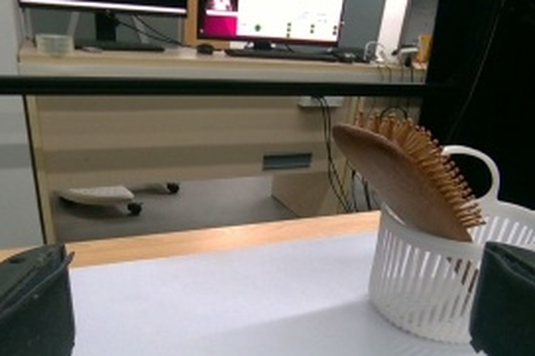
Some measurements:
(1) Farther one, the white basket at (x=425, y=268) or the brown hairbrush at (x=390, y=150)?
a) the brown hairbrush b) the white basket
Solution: b)
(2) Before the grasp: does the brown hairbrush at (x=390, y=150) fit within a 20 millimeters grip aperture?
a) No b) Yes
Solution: a)
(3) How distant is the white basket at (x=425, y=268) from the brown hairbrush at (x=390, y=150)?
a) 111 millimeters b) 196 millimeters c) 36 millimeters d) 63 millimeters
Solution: a)
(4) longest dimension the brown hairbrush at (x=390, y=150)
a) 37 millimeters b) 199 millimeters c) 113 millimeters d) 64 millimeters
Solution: c)
